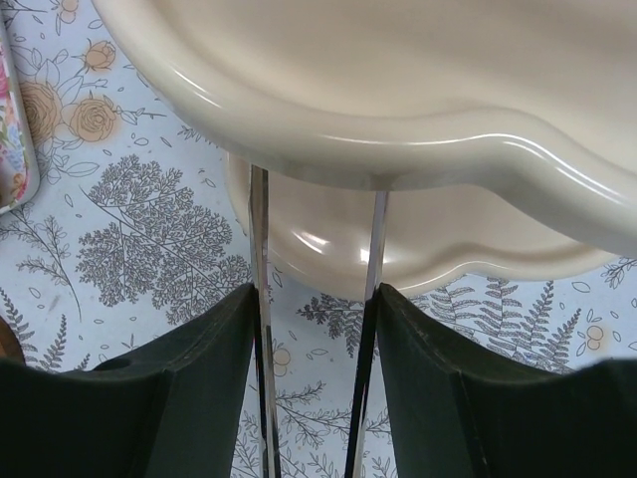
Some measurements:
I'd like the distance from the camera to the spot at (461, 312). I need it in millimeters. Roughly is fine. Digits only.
222

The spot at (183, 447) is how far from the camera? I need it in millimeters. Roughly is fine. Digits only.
72

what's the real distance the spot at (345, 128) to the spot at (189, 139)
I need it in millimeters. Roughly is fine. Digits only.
179

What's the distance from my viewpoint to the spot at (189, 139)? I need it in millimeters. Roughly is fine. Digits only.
232

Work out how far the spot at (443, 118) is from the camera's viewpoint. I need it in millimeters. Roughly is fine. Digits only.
77

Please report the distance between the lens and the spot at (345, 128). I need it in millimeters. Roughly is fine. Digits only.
78

